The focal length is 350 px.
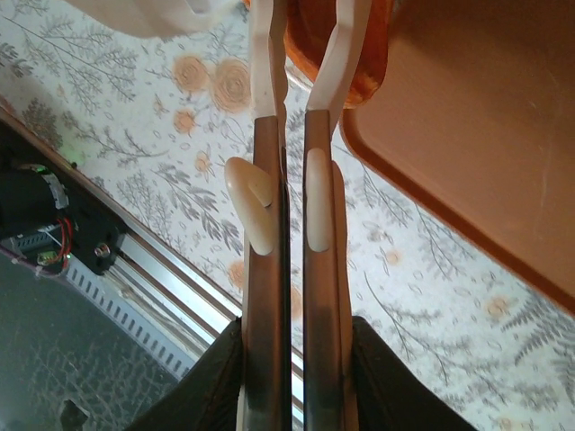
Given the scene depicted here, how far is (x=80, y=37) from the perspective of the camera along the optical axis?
0.313 meters

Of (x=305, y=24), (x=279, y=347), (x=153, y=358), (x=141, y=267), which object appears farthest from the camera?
(x=153, y=358)

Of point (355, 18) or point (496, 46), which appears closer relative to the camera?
point (355, 18)

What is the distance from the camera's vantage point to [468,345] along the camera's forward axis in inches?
9.98

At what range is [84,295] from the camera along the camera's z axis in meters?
0.392

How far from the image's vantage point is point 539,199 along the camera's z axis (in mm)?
212

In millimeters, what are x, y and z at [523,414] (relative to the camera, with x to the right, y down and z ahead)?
(172, 145, 251)

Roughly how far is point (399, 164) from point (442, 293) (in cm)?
9.9

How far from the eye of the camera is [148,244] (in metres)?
0.342

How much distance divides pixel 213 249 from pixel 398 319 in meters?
0.167

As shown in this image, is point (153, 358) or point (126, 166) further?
point (153, 358)

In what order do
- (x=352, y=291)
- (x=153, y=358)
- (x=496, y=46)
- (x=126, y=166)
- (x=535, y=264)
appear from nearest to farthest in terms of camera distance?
(x=496, y=46)
(x=535, y=264)
(x=352, y=291)
(x=126, y=166)
(x=153, y=358)

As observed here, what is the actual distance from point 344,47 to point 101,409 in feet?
1.655

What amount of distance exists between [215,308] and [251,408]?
0.876ft

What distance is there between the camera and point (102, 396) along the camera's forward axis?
0.421 meters

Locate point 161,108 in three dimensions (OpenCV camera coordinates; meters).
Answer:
(-0.108, -0.092, 0.300)

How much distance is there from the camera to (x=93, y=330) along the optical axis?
40.0cm

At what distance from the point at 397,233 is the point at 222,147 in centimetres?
15.3

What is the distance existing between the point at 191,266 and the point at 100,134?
15.3cm

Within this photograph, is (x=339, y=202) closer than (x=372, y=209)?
Yes

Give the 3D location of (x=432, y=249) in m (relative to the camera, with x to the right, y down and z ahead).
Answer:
(0.102, 0.024, 0.246)

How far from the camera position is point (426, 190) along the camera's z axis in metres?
0.235

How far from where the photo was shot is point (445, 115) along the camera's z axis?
22.0 cm
